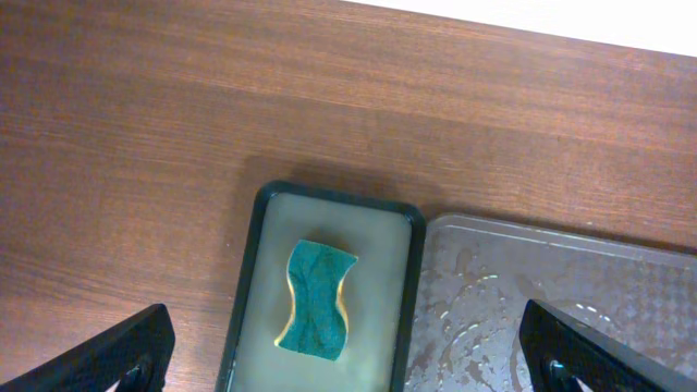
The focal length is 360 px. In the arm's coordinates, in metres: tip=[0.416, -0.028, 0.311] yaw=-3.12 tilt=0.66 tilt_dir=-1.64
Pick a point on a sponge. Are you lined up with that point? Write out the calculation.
Sponge: at (313, 335)
Where the gripper would land if lowered straight down: (328, 280)
Gap right in the image ≈ -0.015 m
Gap up in the image ≈ -0.057 m
Image right, in the arm's axes = (cos(yaw), sin(yaw)) = (cos(-3.12), sin(-3.12)) = (-1.000, -0.022)
Image up, in the arm's axes = (-sin(yaw), cos(yaw)) = (0.022, -1.000)
Move = gap right · image right + gap up · image up = -0.015 · (-1.000, -0.022) + (-0.057) · (0.022, -1.000) = (0.014, 0.057) m
New position = tip + move = (0.416, -0.028) + (0.014, 0.057) = (0.430, 0.029) m
Distance to move = √(0.014² + 0.057²) = 0.059 m
Lined up (within 0.02 m)? 0.059 ≥ 0.02, so no
